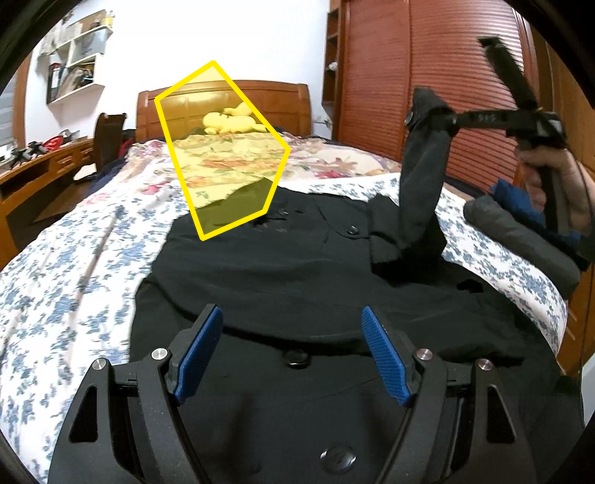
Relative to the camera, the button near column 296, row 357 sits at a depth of 175 millimeters.
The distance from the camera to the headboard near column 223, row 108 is 1368 millimeters.
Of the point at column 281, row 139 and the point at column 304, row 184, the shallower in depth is the point at column 304, row 184.
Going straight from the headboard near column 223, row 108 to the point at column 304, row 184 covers 1234 millimeters.
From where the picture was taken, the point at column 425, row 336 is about 175 millimeters away.
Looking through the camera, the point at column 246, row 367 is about 167 millimeters away.
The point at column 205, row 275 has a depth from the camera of 237 millimeters.
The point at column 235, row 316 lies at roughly 203 millimeters from the camera.
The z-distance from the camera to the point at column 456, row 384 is 54 millimeters.
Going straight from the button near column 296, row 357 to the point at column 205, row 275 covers 131 millimeters.
